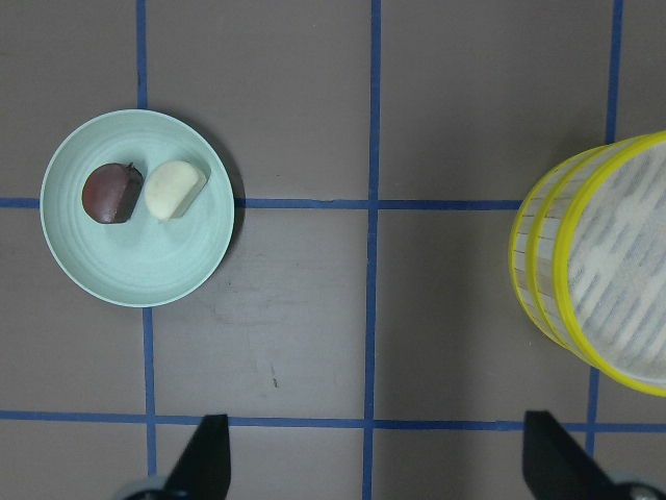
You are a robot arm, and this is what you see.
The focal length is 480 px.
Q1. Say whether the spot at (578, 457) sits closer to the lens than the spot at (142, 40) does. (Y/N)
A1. Y

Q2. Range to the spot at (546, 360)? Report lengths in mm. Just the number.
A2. 515

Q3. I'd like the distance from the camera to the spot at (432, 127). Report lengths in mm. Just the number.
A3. 496

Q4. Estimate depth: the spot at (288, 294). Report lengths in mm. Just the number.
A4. 517

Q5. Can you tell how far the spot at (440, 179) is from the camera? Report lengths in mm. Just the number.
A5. 501

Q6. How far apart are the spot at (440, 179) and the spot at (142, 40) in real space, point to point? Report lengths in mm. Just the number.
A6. 341

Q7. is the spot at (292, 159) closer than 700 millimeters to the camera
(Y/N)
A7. Y

